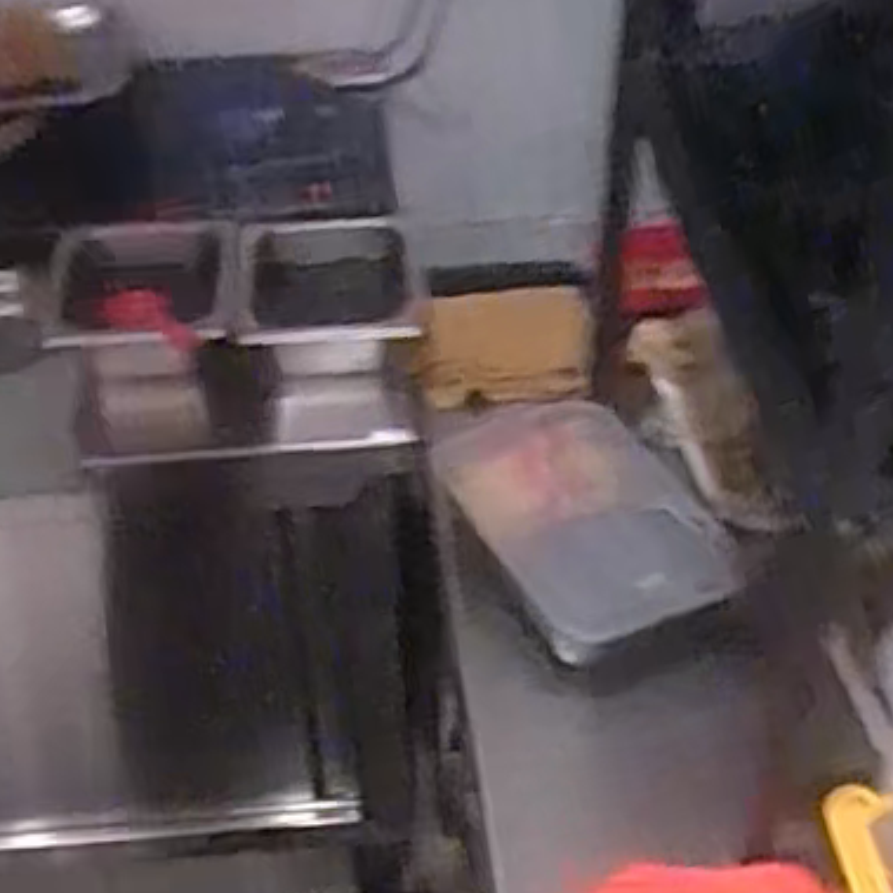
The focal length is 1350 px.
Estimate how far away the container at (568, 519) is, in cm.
99.8
